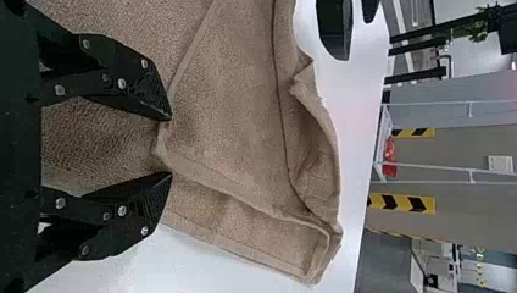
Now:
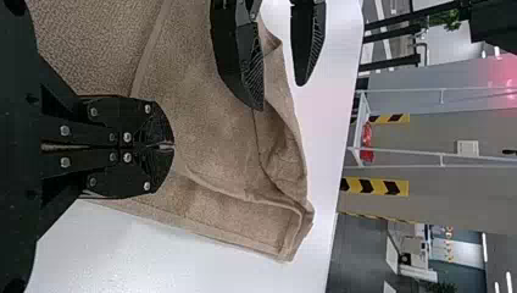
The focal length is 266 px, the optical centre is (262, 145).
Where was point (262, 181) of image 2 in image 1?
[290, 198]
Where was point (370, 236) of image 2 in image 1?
[393, 255]
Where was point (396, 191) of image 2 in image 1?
[422, 208]
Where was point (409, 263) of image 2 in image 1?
[435, 285]
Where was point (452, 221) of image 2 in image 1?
[485, 242]
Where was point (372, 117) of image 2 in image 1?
[395, 131]
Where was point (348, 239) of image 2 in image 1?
[369, 257]
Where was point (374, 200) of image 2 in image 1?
[398, 217]
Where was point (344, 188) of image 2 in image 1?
[368, 204]
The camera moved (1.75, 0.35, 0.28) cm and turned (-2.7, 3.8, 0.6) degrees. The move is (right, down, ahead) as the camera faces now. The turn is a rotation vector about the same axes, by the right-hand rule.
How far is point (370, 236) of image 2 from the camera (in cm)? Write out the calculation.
Same point in image 1: (393, 255)
Lens distortion: small
Without the rotation = (393, 255) rotated by (2.7, -3.8, -0.6) degrees = (371, 236)
Shift in x = 371 − 370 = 1 px, too small to triangulate
Depth by eye ≈ 452.7 cm
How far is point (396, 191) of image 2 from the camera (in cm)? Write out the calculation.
Same point in image 1: (422, 208)
Lens distortion: small
Without the rotation = (422, 208) rotated by (2.7, -3.8, -0.6) degrees = (398, 191)
Shift in x = 398 − 396 = 2 px, too small to triangulate
Depth by eye ≈ 199.2 cm
